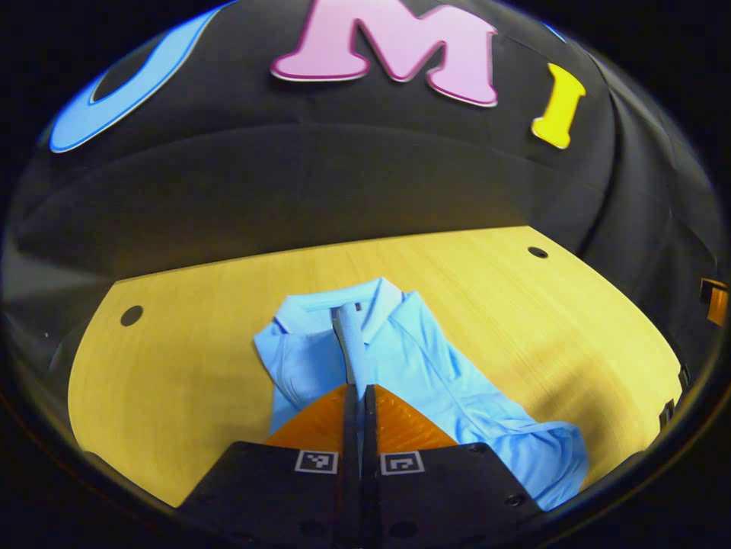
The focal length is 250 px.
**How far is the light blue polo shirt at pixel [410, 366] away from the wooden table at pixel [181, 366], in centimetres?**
About 26.3 centimetres.

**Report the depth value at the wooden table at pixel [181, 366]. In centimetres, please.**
Depth: 20.8 centimetres.

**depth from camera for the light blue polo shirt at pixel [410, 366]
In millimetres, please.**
I'd estimate 222 millimetres.

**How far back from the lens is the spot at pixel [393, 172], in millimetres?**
Roughly 345 millimetres from the viewpoint.

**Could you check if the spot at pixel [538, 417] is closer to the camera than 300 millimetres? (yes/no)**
Yes.

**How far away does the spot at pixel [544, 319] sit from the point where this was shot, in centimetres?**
Roughly 27.7 centimetres from the viewpoint.

